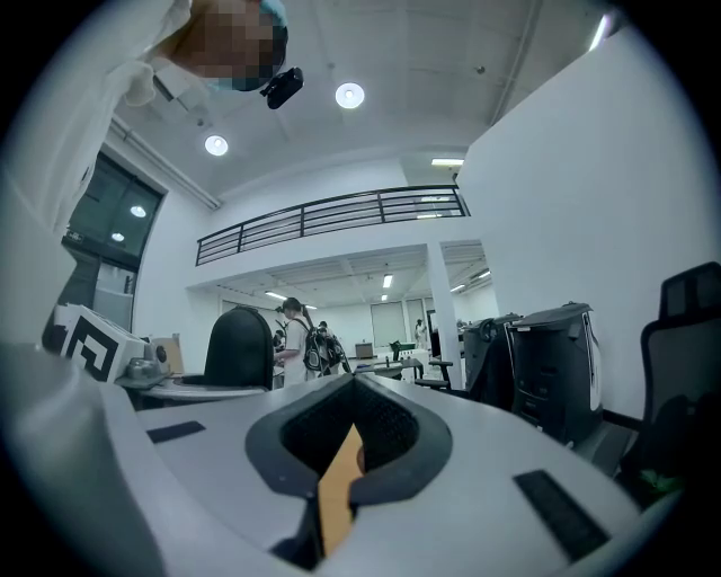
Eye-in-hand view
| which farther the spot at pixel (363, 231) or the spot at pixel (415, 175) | spot at pixel (415, 175) |
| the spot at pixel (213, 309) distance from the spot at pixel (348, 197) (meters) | 4.39 |
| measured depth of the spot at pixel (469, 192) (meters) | 2.47 |
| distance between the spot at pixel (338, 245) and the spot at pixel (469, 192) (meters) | 2.48 |
